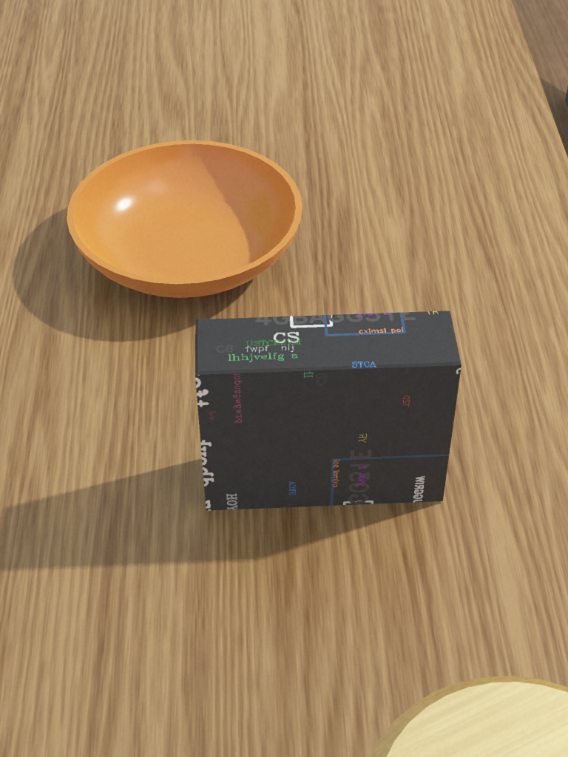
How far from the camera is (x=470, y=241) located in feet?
1.888

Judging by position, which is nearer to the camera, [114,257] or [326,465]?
[326,465]

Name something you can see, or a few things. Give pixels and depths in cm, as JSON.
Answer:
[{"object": "bowl", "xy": [185, 217], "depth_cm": 58.3}]

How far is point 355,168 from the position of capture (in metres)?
0.617

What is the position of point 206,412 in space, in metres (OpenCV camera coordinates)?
(-0.027, 0.012, 0.423)

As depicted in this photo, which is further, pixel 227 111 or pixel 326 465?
pixel 227 111

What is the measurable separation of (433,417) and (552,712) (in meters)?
0.163

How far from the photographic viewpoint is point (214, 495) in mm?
455

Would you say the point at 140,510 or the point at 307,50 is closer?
the point at 140,510

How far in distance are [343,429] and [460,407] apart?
0.277 feet

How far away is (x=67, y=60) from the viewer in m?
0.692

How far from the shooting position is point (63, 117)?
0.651 m

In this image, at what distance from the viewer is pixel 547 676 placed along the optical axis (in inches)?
16.18

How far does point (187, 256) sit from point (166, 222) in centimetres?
2.8

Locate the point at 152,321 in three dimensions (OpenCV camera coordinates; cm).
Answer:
(-5.8, -2.5, 53.7)

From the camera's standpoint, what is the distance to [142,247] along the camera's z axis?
0.567m

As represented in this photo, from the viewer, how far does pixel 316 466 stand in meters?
0.446

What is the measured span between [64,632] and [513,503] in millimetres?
173
